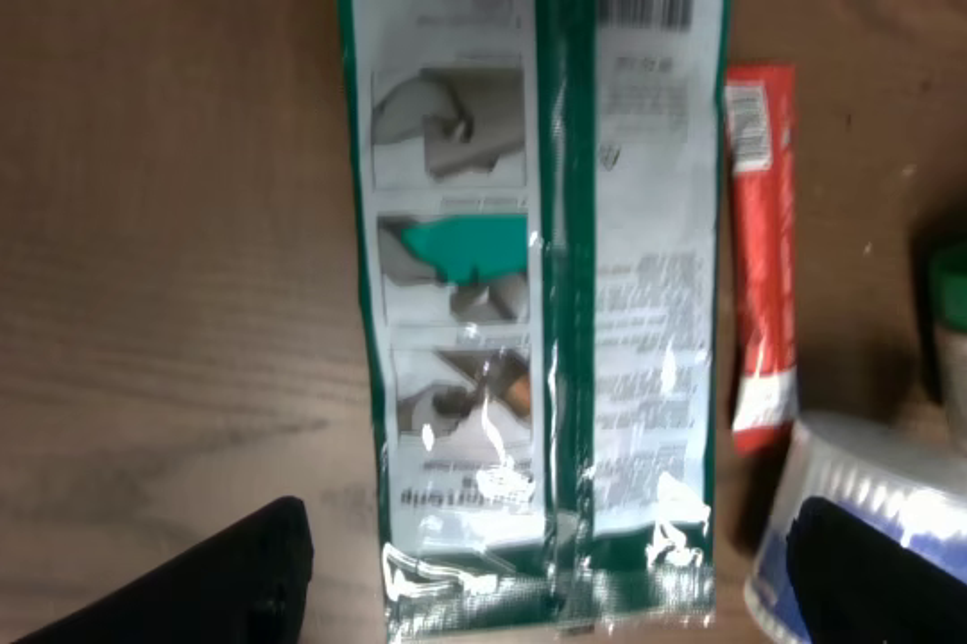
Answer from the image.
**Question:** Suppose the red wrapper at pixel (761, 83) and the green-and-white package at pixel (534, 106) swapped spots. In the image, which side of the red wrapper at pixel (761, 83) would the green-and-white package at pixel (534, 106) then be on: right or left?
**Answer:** right

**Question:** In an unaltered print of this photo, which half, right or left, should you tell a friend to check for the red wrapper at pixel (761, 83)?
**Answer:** right

